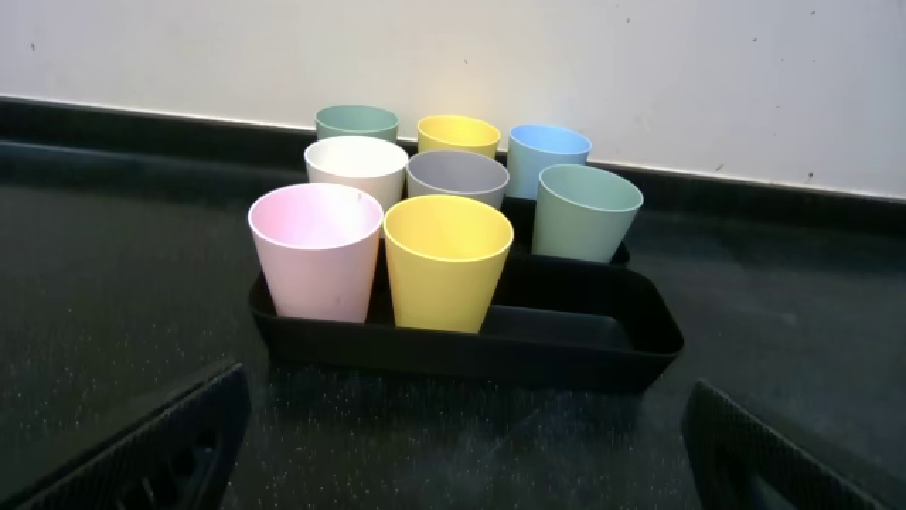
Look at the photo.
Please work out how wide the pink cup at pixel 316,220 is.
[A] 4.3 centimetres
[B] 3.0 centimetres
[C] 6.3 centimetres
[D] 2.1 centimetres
C

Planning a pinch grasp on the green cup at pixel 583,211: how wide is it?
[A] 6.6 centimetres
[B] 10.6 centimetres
A

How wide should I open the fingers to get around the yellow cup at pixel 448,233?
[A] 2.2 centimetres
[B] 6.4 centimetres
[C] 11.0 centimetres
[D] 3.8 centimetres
B

